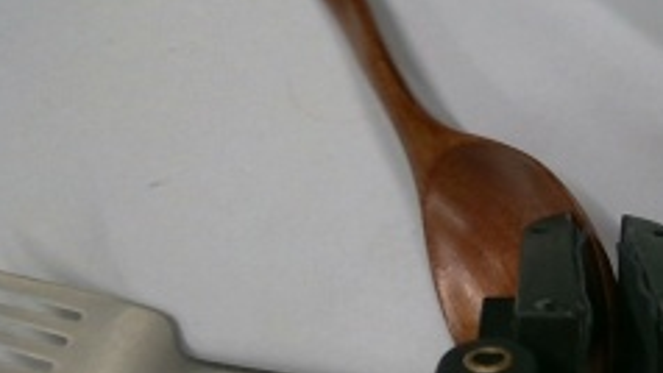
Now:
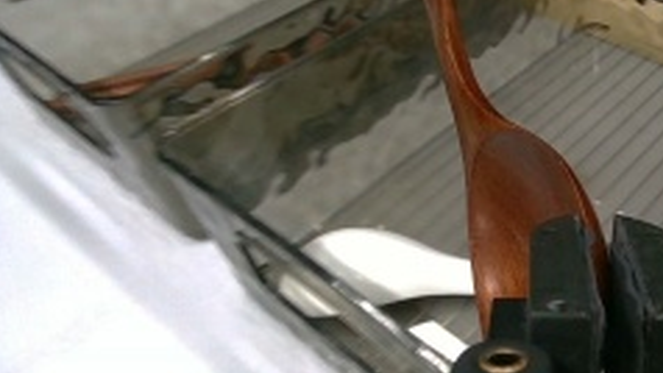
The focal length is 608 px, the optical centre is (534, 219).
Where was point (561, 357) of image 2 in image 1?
on the gripper
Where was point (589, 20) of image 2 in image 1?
out of view
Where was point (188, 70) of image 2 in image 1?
out of view
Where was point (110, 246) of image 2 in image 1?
out of view
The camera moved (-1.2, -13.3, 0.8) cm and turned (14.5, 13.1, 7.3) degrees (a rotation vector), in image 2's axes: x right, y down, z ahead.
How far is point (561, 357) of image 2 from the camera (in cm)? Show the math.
In image 1: it moves with the camera, so can't triangulate
Depth: about 7.3 cm
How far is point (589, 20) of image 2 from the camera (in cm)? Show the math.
In image 1: out of view, so can't triangulate
Depth: about 36.8 cm
